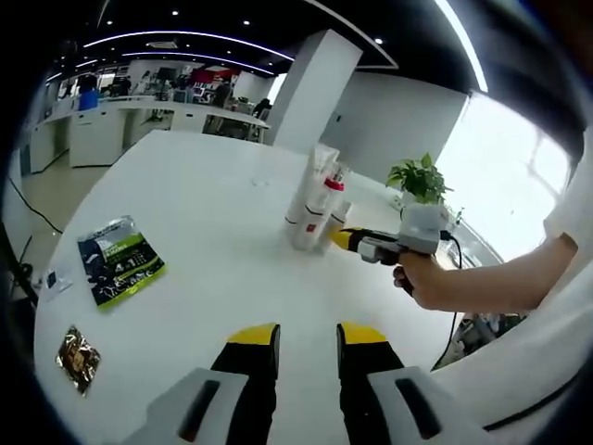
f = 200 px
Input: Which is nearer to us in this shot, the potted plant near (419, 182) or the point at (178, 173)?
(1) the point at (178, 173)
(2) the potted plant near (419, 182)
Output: (1) the point at (178, 173)
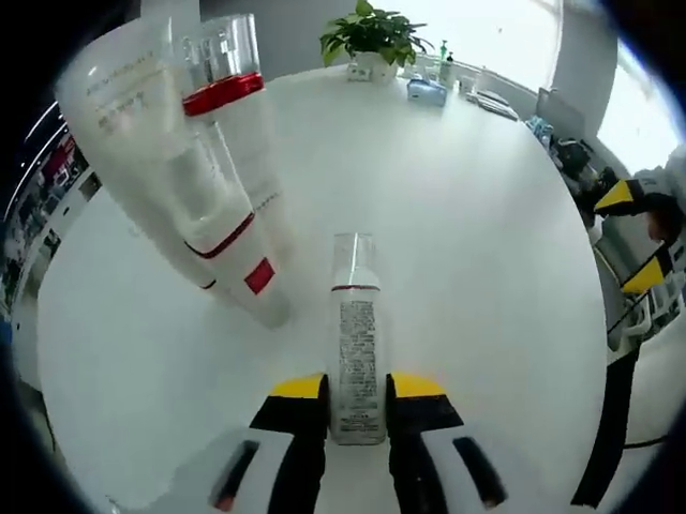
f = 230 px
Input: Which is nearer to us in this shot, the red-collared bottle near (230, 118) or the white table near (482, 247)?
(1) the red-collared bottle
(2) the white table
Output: (1) the red-collared bottle
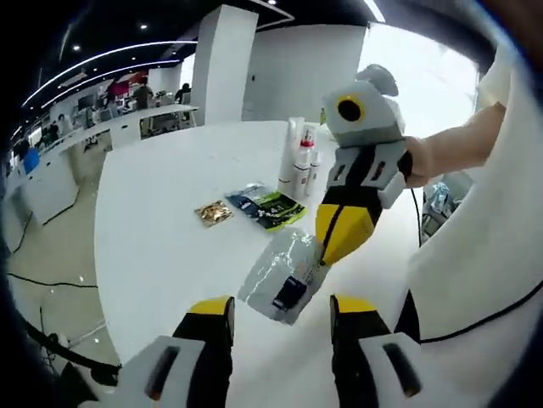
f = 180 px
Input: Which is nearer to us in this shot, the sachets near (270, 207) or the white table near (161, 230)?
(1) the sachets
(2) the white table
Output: (2) the white table
